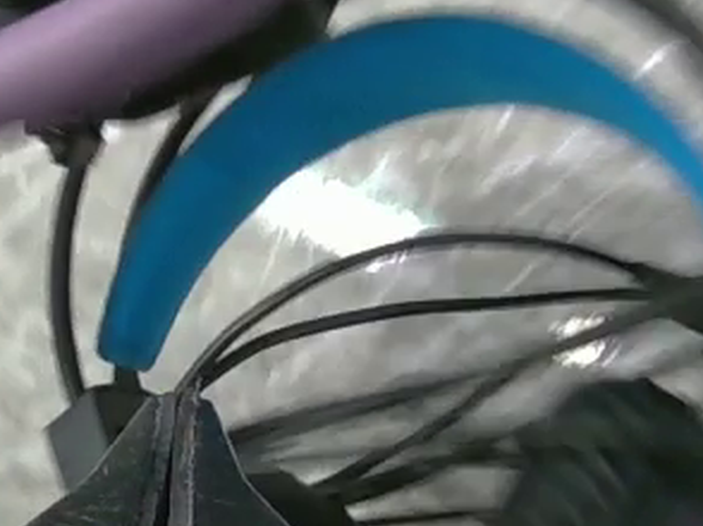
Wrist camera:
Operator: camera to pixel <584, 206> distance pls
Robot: Looks like 355 mm.
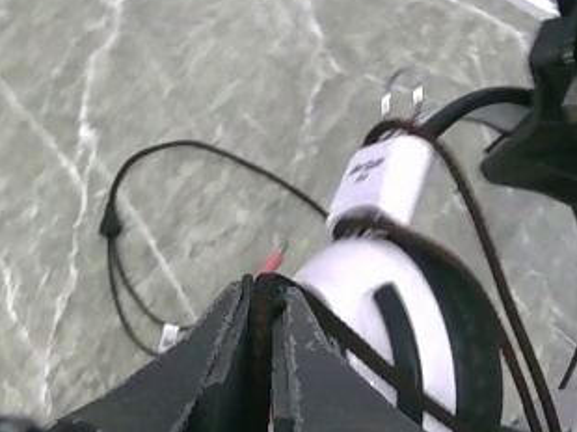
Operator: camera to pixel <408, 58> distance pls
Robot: Looks like 646 mm.
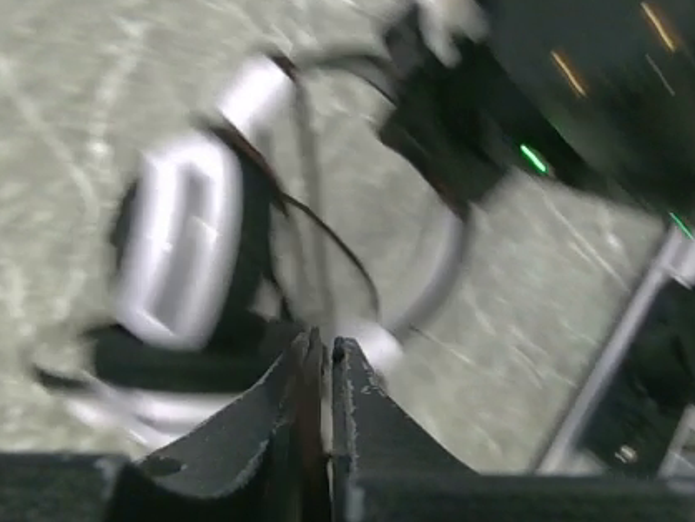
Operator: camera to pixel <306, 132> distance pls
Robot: Looks like 600 mm.
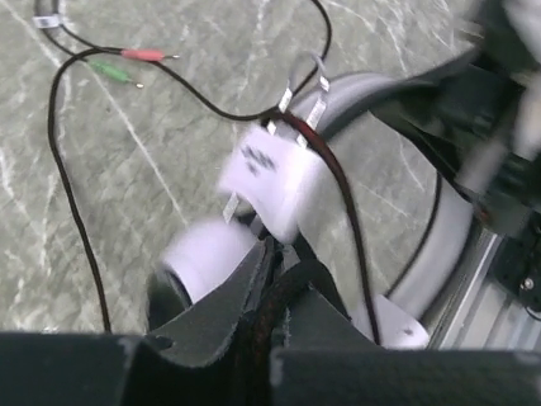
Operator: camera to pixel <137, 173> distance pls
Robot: Looks like 426 mm.
